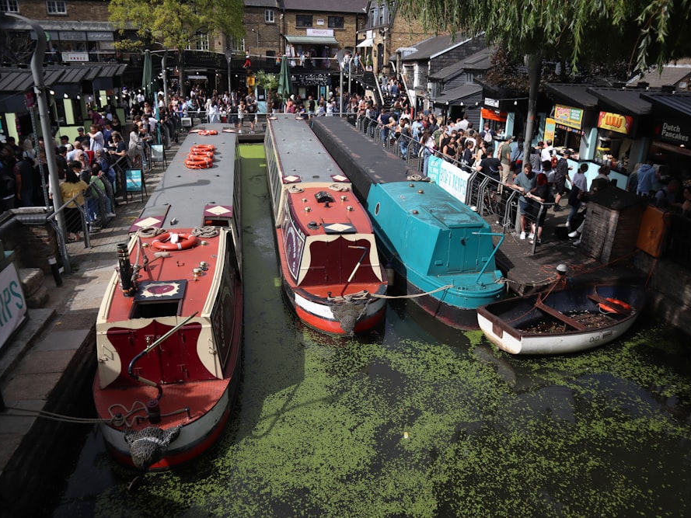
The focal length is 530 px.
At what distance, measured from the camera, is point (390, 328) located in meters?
11.8

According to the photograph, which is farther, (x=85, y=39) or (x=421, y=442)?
(x=85, y=39)

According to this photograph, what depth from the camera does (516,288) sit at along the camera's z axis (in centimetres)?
1204

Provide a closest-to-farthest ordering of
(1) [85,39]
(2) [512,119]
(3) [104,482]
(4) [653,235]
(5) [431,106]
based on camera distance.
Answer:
(3) [104,482], (4) [653,235], (2) [512,119], (5) [431,106], (1) [85,39]

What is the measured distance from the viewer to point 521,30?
10011 millimetres

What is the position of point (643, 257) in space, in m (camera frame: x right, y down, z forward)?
(7.34, -0.04, 12.90)

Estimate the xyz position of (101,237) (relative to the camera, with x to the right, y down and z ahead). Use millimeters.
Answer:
(-6618, -592, 14442)

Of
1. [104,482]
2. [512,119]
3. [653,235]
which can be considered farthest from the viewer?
[512,119]

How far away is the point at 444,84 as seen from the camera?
1207 inches

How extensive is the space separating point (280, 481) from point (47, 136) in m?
8.77

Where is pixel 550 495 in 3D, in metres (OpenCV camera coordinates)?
(2.91, 3.34, 7.43)

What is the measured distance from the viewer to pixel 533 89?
49.6ft

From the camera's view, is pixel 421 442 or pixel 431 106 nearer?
pixel 421 442

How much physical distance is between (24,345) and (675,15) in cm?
1153

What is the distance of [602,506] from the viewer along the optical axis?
23.7 ft

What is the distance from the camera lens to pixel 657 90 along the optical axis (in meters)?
17.6

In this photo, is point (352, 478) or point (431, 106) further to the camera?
point (431, 106)

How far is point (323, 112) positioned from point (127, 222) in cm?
2045

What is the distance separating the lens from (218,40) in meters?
47.6

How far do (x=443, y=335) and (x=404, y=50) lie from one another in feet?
116

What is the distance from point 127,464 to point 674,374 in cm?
986

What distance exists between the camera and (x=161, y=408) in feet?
25.1

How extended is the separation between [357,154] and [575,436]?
12931 mm
